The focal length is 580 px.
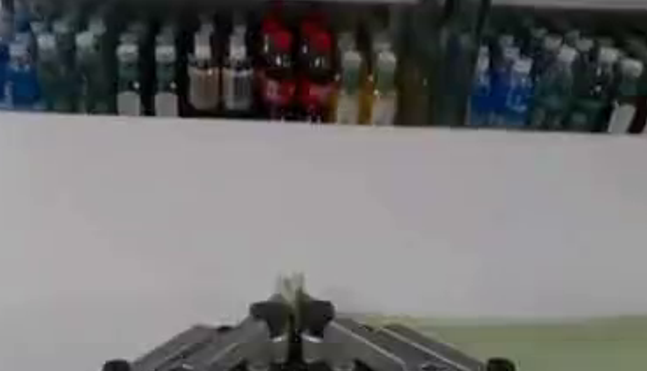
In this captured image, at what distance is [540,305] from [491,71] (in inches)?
40.46

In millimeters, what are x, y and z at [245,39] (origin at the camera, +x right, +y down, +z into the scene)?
(-161, -298, 1166)

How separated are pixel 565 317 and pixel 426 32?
2.930ft

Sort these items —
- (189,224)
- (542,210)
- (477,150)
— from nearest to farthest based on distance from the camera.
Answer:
(189,224) < (542,210) < (477,150)

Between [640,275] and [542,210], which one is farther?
[542,210]

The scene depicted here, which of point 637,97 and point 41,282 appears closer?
point 41,282

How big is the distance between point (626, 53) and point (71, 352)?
1.330m

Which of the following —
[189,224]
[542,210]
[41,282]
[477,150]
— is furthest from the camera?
[477,150]

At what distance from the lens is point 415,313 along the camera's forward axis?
27.1cm

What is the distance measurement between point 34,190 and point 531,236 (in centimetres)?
27.9

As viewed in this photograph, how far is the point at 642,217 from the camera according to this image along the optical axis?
0.356m

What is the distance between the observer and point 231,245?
0.296 metres

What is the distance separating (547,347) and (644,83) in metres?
1.161

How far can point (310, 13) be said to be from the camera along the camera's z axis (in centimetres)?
122.9

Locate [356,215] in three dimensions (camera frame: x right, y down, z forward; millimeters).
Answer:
(17, 16, 329)

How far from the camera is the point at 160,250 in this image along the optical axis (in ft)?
0.944

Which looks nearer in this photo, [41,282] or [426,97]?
[41,282]

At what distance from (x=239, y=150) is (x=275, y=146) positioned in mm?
24

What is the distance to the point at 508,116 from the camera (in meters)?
1.226

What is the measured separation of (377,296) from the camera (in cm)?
27.8

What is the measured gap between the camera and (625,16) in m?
1.399

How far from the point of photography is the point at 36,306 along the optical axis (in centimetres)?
24.8

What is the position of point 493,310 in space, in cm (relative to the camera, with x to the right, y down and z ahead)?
(7.7, 5.7, 27.8)
